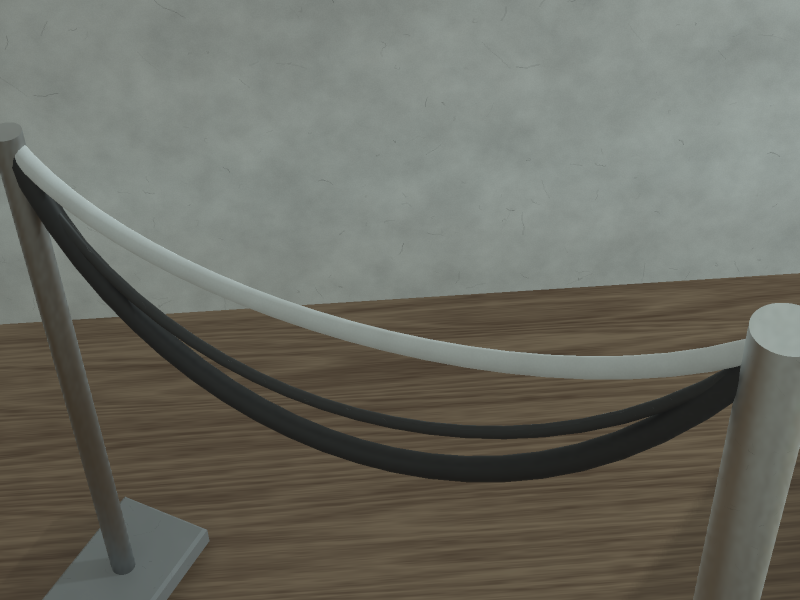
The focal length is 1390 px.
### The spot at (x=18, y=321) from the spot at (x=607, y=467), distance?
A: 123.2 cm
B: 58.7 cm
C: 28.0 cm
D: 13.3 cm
B: 58.7 cm

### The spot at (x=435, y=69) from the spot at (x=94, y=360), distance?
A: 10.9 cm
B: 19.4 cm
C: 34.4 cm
C: 34.4 cm

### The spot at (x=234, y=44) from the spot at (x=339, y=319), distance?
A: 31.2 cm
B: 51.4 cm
B: 51.4 cm

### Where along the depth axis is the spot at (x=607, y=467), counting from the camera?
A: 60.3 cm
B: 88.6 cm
B: 88.6 cm

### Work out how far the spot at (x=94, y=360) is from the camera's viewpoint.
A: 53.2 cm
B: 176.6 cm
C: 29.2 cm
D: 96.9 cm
D: 96.9 cm

